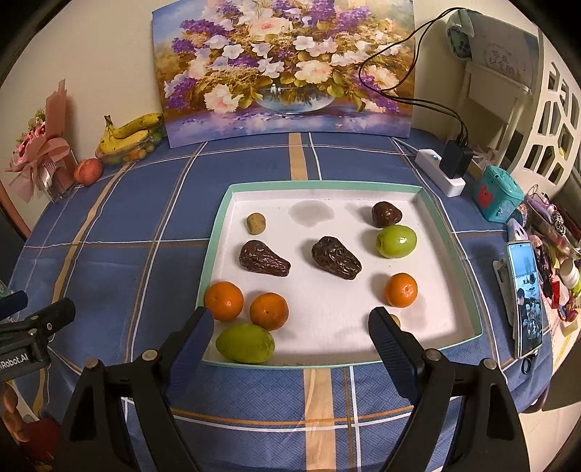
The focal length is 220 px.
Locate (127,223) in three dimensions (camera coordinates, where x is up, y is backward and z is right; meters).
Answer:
(0.045, -0.305, -0.277)

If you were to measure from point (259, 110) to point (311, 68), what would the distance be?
149mm

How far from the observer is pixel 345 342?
7.75 inches

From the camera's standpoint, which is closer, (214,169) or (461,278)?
(461,278)

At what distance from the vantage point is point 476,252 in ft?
0.816

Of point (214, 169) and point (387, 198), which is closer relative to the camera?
point (387, 198)

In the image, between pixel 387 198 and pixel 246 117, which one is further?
pixel 246 117

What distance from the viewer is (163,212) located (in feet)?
1.028

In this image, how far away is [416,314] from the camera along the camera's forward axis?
0.677ft

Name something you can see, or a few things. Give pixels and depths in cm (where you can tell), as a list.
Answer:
- phone (525,298)
- oval green fruit (245,343): 16.8 cm
- flower painting (287,69): 34.8 cm
- small brown fruit (386,214): 25.8 cm
- round green fruit (396,240): 22.4 cm

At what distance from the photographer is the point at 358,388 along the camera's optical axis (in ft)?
0.554

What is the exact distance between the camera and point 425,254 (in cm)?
25.1

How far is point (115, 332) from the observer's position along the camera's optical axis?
19.8 centimetres

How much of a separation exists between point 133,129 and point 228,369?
581 mm

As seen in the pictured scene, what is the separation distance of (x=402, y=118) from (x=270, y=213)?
0.406m

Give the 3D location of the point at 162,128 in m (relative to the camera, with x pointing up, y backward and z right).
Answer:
(0.321, -0.458, -0.339)

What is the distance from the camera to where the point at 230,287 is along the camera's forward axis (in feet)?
0.671

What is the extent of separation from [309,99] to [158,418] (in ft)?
1.691
